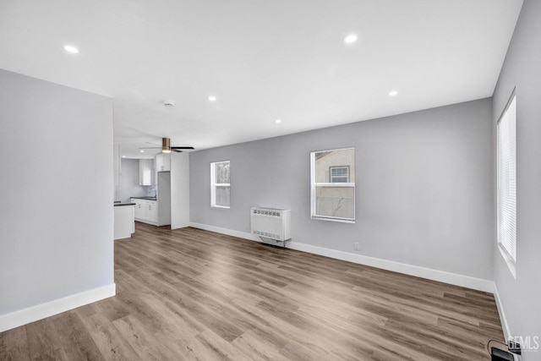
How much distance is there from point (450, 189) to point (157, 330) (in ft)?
12.8

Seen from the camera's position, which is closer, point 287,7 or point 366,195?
point 287,7

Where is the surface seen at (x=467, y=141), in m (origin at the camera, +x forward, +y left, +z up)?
(3.06, -2.60, 0.51)

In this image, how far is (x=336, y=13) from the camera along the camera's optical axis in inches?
57.1

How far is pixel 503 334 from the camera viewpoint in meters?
2.10

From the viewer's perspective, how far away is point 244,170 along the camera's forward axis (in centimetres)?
593

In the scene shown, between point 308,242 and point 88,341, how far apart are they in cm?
355

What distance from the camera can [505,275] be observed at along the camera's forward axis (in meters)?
2.09

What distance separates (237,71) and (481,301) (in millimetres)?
3735

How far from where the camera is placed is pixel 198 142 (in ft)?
19.3

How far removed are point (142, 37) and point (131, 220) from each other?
5.63 meters

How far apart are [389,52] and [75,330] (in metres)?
3.76

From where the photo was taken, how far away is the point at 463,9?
1.43 meters

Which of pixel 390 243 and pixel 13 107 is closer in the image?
pixel 13 107

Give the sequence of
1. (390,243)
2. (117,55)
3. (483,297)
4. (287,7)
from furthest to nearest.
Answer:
(390,243)
(483,297)
(117,55)
(287,7)

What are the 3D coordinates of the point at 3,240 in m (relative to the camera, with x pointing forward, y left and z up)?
(2.19, 2.51, -0.56)

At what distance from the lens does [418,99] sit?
9.70 ft

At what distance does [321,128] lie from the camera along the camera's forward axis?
447 centimetres

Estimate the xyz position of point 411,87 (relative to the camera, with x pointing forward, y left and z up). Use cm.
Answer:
(260, -157, 104)

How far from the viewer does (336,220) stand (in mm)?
4293

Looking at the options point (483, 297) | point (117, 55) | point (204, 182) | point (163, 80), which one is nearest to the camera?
point (117, 55)

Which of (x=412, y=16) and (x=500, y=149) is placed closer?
(x=412, y=16)

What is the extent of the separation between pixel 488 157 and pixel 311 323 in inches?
116
